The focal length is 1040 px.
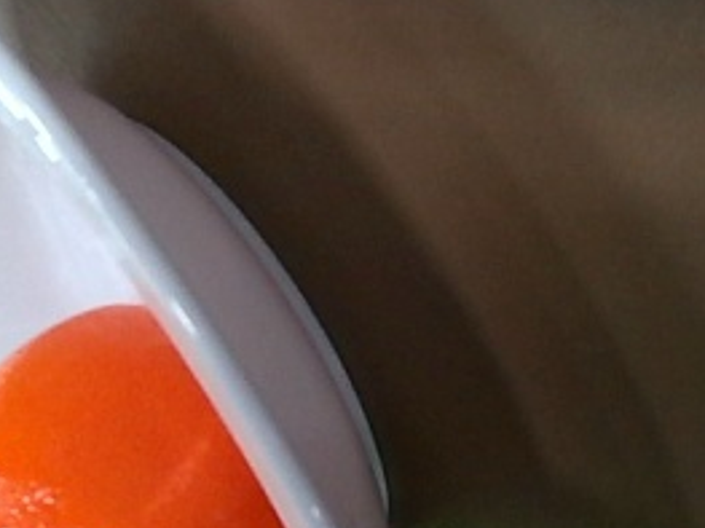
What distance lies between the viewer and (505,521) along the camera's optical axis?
0.159m

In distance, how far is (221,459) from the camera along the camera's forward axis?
176 mm

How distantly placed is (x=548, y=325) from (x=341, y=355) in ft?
0.191

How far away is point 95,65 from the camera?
20.1 cm

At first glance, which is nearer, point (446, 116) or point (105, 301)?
point (446, 116)

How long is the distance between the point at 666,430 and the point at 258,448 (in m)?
0.046

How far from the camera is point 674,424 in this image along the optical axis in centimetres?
11.4

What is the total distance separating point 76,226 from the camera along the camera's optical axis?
0.760 ft

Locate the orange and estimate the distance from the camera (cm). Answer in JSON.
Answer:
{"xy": [124, 502], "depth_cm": 17.3}

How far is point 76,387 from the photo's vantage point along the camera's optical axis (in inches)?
7.11

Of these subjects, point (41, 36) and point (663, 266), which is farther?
point (41, 36)

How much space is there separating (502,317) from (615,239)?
2.7cm

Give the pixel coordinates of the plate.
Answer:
(97, 261)

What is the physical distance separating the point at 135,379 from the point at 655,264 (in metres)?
0.103

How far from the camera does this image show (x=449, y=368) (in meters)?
0.149

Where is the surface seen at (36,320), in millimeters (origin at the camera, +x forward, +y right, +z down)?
(263, -78, 15)

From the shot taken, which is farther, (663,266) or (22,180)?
(22,180)

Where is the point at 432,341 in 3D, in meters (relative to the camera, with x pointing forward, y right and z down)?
(0.149, 0.012, 0.011)

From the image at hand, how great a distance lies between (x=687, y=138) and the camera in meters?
0.094
